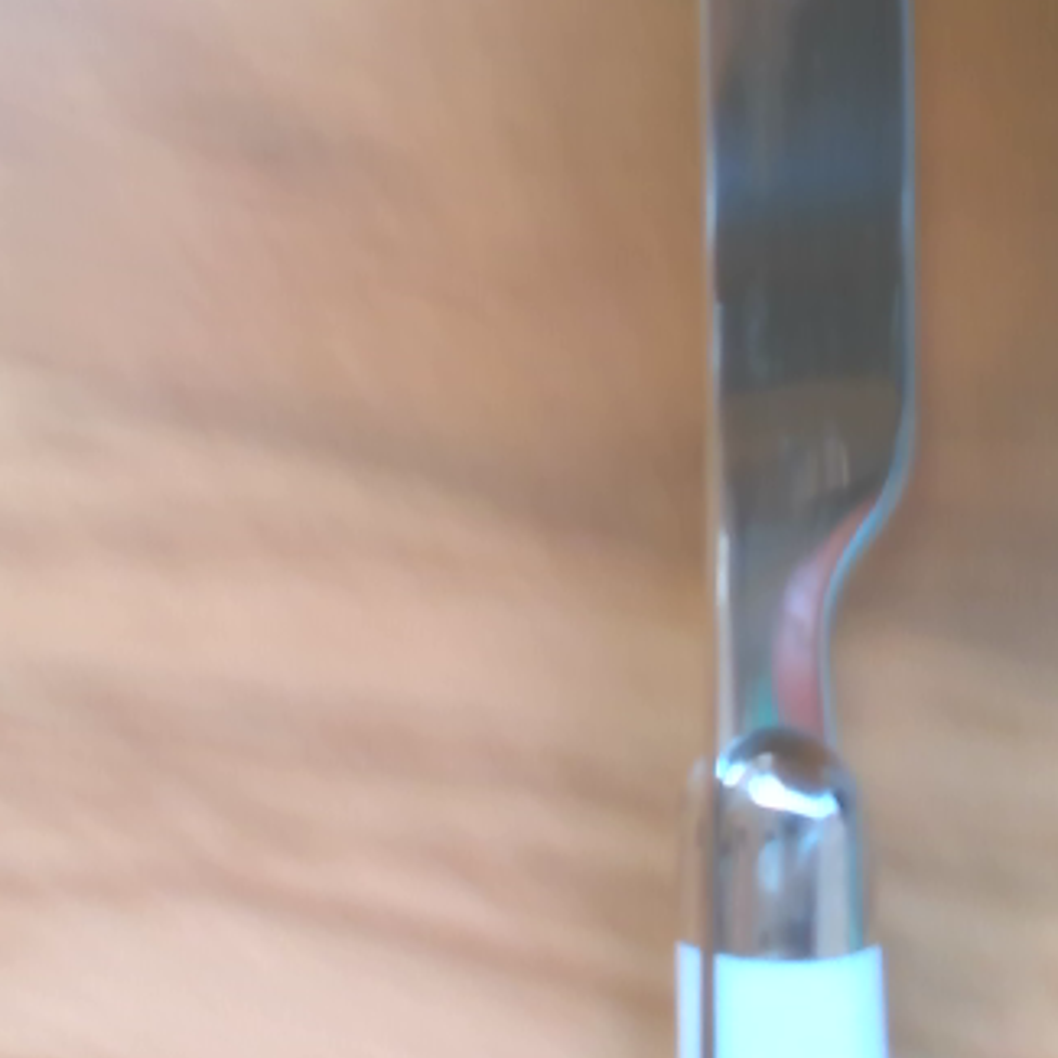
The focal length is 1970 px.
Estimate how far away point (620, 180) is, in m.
0.139
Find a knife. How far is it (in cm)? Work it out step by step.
Location: (808, 66)
Edges: (712, 422), (911, 425)
Span in pixels = sqrt((911 - 712)^2 + (425 - 422)^2) = 199 px
Actual span: about 1.4 cm
Distance from the camera = focal length * actual span / span in pixels = 1970 * 1.4 / 199 = 13.9 cm
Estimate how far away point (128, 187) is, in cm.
13.9
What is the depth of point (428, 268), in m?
0.139
